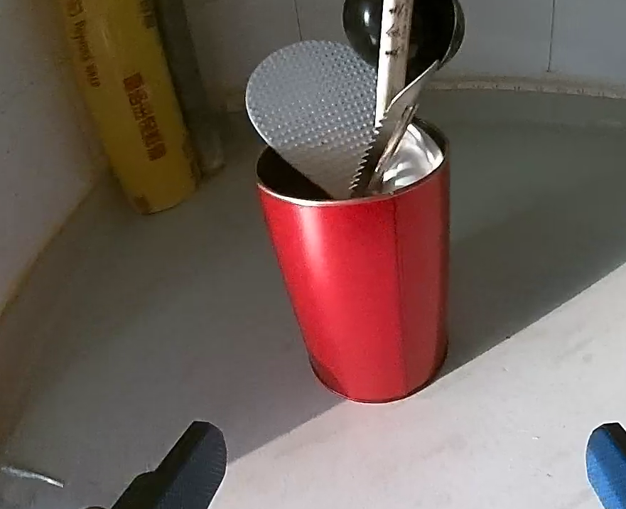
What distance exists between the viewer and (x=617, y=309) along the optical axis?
26.7cm

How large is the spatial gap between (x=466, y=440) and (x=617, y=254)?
0.736ft

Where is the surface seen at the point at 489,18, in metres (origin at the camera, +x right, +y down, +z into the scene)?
(0.210, -0.318, 0.477)

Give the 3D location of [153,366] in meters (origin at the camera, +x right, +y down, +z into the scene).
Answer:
(-0.131, 0.084, 0.325)

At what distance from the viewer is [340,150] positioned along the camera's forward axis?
0.195 meters

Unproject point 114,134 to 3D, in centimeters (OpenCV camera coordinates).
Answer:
(-22.9, -13.7, 44.2)

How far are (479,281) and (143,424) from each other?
0.912 ft

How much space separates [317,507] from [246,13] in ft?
1.839

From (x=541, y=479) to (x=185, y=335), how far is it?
0.281 meters

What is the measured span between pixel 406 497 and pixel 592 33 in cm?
60.5

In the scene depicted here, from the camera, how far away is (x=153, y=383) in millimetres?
311

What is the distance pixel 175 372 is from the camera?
31.5cm

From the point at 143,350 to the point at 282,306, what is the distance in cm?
12.6

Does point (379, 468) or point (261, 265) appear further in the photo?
point (261, 265)

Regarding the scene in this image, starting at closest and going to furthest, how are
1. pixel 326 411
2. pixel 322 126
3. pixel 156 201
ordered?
pixel 322 126 < pixel 326 411 < pixel 156 201

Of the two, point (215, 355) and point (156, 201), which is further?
point (156, 201)

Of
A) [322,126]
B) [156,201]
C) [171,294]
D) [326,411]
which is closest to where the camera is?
[322,126]

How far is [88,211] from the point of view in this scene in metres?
0.529

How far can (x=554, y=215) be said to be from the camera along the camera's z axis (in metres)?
0.362

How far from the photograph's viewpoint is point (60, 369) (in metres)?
0.341

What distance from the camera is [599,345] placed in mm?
248

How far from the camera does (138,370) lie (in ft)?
1.068

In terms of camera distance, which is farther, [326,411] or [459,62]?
[459,62]
